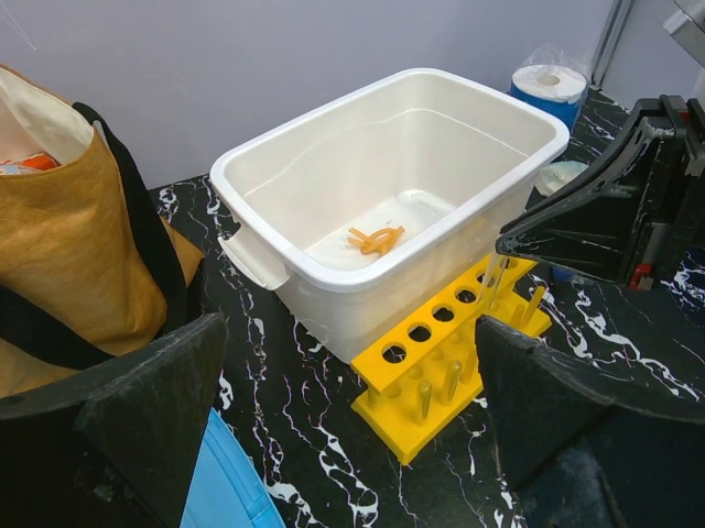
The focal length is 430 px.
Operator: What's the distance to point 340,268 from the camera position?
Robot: Approximately 56.1 centimetres
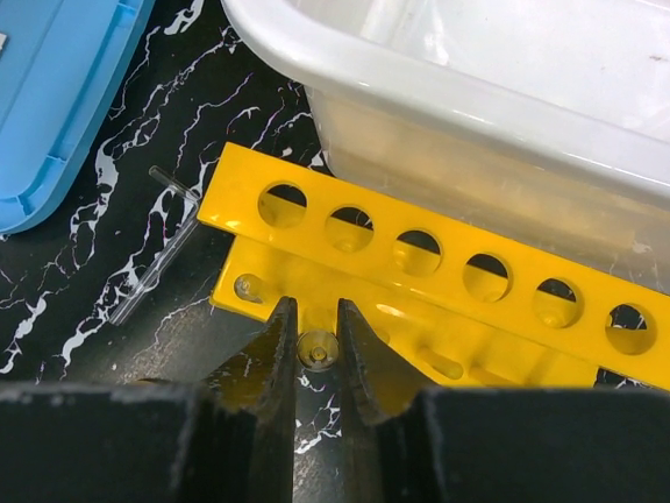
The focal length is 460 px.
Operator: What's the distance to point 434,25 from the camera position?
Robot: Approximately 30.9 centimetres
